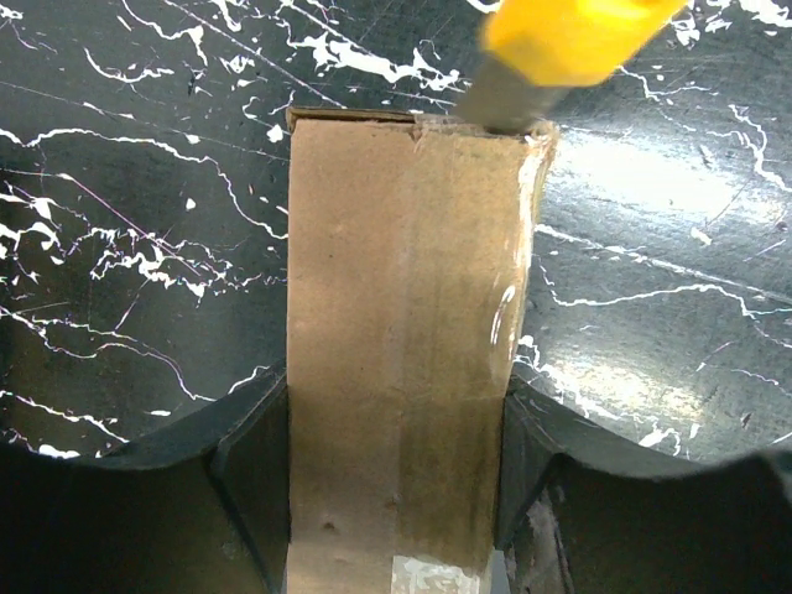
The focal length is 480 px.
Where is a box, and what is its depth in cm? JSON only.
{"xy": [413, 210], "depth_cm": 10.0}
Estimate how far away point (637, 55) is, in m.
0.165
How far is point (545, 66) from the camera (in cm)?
6.9
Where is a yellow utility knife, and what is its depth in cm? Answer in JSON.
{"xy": [546, 48], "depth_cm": 6.6}
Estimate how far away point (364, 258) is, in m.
0.104
